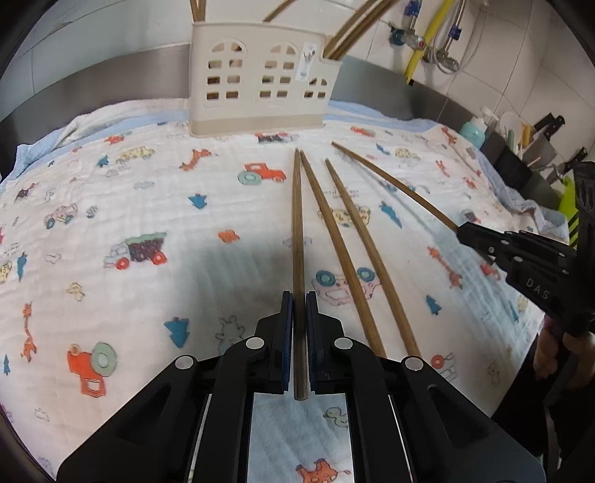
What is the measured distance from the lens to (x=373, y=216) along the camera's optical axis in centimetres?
20.4

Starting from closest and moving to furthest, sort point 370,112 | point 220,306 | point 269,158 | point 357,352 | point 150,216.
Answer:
point 357,352 < point 220,306 < point 150,216 < point 269,158 < point 370,112

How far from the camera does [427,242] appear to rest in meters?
0.203

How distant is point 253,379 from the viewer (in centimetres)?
6.1

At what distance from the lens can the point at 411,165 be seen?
0.303 metres

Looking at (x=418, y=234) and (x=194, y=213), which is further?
(x=418, y=234)

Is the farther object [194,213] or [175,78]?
[175,78]

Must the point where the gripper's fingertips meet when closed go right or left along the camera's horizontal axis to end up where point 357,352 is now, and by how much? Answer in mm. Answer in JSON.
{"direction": "right", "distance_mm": 19}

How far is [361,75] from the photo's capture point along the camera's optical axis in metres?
0.363

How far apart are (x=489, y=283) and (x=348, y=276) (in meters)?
0.180

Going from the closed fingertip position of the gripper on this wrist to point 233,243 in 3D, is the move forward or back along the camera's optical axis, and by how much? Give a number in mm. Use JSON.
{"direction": "forward", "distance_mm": 27}

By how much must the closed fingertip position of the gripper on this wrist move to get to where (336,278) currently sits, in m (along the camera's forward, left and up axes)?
(0.027, -0.026, 0.008)

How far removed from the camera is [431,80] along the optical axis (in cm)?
42.3

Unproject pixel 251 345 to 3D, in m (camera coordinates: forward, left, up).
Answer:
(0.072, 0.017, -0.036)

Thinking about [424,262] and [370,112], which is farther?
[370,112]

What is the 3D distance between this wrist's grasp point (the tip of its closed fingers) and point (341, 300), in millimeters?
33

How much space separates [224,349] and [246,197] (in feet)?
0.404

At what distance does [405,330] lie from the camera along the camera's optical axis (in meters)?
0.138

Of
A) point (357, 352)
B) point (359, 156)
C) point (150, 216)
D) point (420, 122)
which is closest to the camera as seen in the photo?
point (357, 352)

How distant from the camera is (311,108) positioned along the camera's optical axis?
27.7 cm

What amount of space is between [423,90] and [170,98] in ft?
1.836

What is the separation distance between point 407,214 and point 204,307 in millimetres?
208

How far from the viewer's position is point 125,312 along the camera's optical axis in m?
0.107

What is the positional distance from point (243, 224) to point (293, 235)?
1.54 inches

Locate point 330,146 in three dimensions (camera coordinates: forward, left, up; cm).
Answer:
(27.5, -3.8, 12.0)

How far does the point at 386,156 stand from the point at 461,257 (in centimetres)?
17.7

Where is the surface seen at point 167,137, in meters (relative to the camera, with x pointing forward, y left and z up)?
(0.227, 0.163, 0.127)
